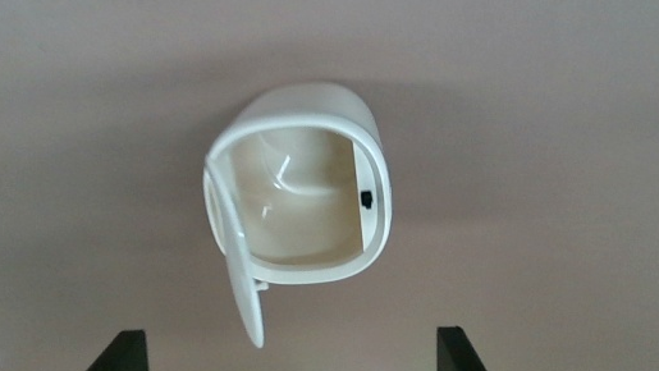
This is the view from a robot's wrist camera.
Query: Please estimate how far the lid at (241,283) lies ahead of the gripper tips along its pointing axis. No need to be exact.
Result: 17 cm
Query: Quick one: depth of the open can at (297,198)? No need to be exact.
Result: 49 cm
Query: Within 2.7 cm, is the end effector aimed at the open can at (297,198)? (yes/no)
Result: No
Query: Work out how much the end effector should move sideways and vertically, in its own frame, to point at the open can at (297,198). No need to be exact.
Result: Left 2 cm, down 3 cm
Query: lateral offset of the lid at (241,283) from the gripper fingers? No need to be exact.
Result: Left 5 cm
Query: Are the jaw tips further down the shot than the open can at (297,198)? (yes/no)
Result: Yes
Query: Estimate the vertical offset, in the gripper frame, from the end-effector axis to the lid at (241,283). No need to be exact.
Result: Down 5 cm
